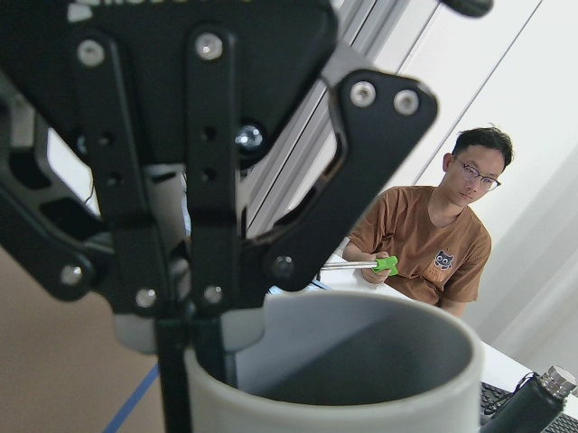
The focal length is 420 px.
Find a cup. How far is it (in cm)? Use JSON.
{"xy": [344, 361], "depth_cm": 16.1}
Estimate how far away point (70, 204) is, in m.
0.12
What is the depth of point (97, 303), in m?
0.51
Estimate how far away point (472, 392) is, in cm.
10.9
